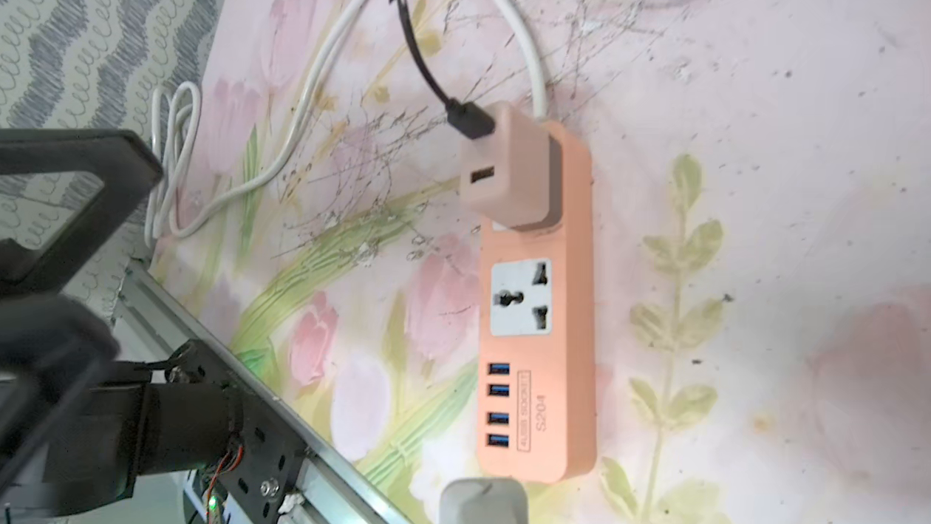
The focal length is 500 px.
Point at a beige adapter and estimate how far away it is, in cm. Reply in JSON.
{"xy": [526, 168], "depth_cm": 20.9}
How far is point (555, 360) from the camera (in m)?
0.226
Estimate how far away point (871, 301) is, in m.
0.187
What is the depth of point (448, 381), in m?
0.298
